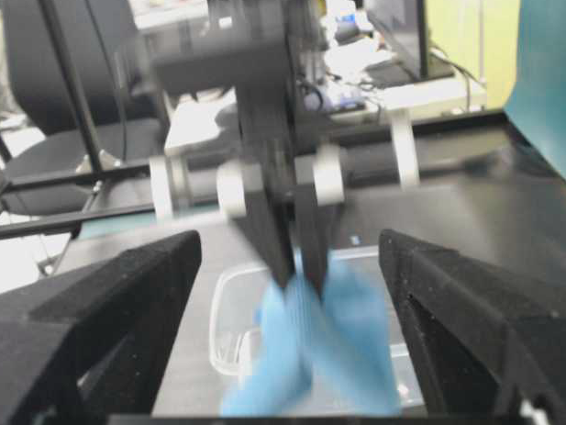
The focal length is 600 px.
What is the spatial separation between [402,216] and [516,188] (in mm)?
147

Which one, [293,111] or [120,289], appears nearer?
[120,289]

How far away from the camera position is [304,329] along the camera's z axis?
0.25 meters

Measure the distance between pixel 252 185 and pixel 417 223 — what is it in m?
0.45

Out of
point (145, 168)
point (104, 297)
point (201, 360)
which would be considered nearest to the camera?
point (104, 297)

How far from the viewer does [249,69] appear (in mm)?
243

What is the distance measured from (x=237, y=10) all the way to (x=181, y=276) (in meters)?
0.16

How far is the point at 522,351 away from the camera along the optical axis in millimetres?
79

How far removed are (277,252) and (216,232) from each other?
0.44 metres

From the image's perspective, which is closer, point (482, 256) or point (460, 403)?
point (460, 403)

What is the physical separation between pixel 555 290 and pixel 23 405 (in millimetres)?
82

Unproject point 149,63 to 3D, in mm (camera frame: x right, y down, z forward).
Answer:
(-52, -58, 234)

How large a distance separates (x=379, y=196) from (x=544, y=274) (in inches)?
8.42

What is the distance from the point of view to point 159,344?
0.13m

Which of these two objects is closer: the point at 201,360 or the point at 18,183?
the point at 201,360

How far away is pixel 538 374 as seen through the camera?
0.08 m

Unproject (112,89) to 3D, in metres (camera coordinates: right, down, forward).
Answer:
(-0.458, -0.330, 1.601)

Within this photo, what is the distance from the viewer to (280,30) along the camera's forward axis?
241 millimetres

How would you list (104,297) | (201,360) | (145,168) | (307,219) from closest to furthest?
(104,297)
(307,219)
(201,360)
(145,168)

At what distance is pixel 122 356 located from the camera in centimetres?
12.4

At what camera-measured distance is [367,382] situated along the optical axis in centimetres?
24.3

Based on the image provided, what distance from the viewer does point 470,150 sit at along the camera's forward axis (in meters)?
0.82

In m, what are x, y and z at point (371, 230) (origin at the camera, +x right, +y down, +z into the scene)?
(0.100, 0.021, 0.678)
